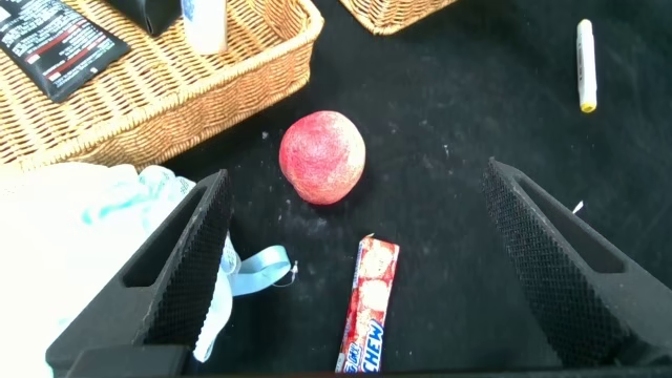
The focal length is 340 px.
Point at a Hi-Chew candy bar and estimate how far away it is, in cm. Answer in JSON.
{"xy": [370, 305], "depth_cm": 24.8}
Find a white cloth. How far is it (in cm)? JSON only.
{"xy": [72, 210], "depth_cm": 16.0}
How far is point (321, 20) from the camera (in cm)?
28.0
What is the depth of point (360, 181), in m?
0.308
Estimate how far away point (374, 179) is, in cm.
31.1
